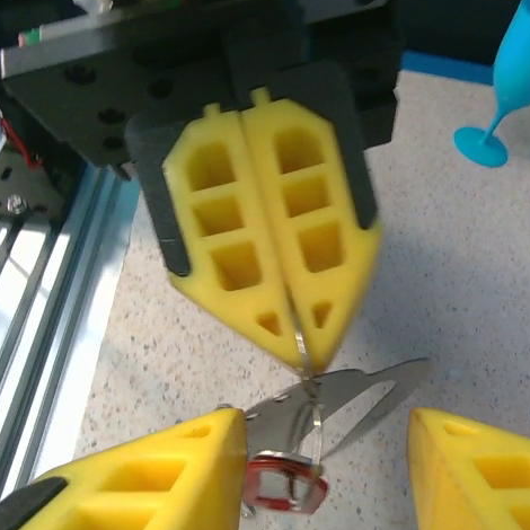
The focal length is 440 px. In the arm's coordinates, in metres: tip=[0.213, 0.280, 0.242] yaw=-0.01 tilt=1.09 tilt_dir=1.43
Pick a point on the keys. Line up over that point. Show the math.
Keys: at (284, 485)
Where the gripper would land: (306, 455)
Gap right in the image ≈ -0.004 m
Gap up in the image ≈ -0.006 m
Image right, in the arm's axes = (cos(yaw), sin(yaw)) = (cos(-0.01), sin(-0.01)) = (1.000, -0.010)
Image up, in the arm's axes = (-sin(yaw), cos(yaw)) = (0.010, 1.000)
Move = gap right · image right + gap up · image up = -0.004 · (1.000, -0.010) + (-0.006) · (0.010, 1.000) = (-0.004, -0.006) m
New position = tip + move = (0.213, 0.280) + (-0.004, -0.006) = (0.209, 0.274) m
Length of the move = √((-0.004)² + (-0.006)²) = 0.007 m
Already lined up (within 0.02 m)? 0.007 < 0.02, so yes
